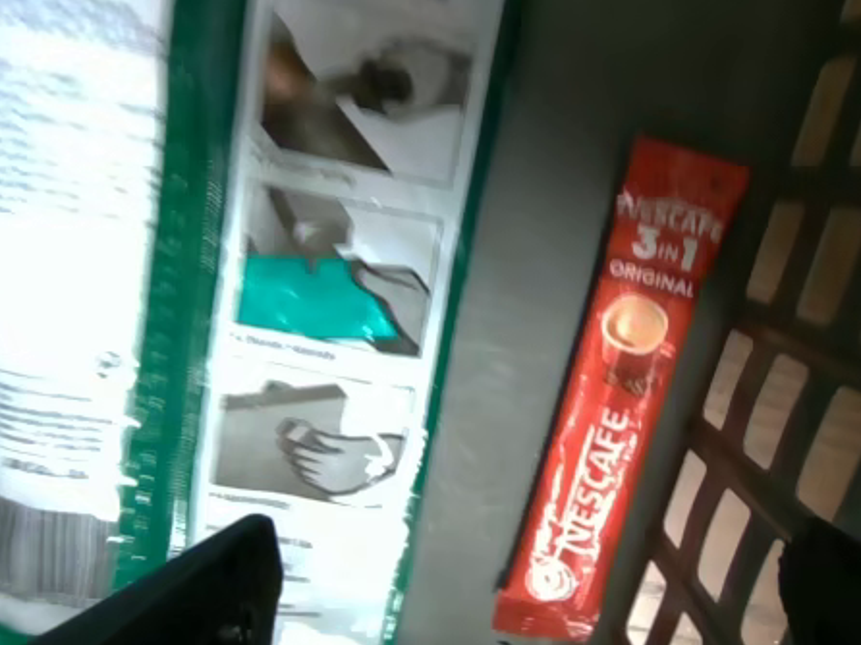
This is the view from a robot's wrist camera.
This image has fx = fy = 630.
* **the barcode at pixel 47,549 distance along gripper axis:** 6.5 centimeters
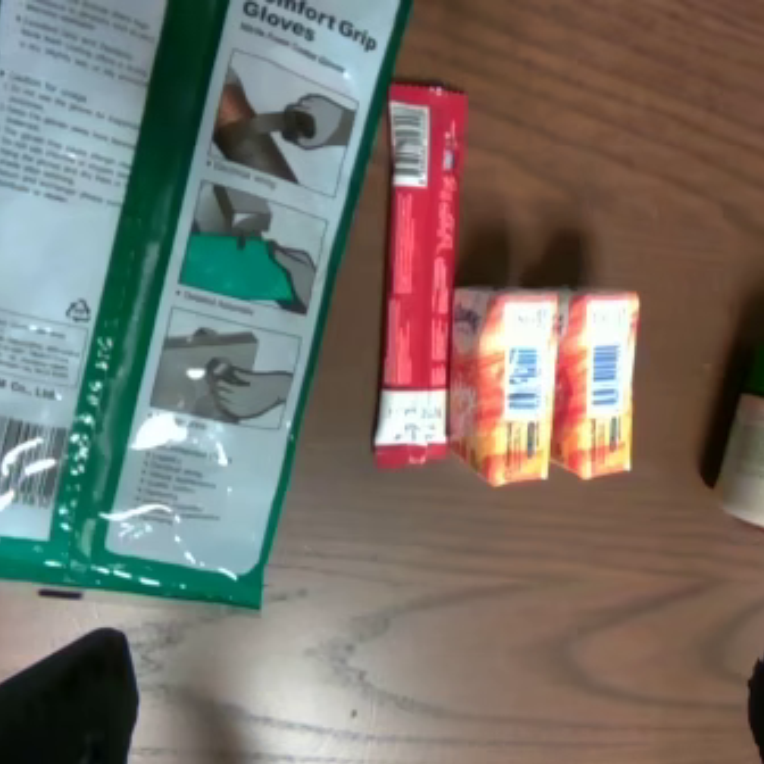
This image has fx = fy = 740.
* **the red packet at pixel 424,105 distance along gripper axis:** 24.8 centimeters
